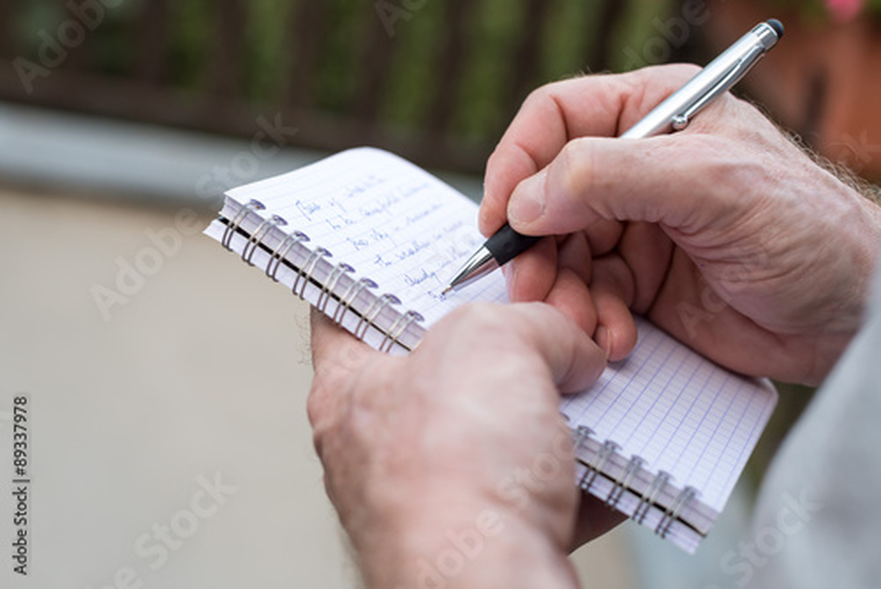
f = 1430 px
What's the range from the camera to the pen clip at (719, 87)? About 16.2 inches
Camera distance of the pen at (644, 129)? About 16.0 inches
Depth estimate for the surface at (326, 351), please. About 14.7 inches
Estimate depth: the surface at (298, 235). About 14.7 inches
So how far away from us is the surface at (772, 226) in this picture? About 15.1 inches
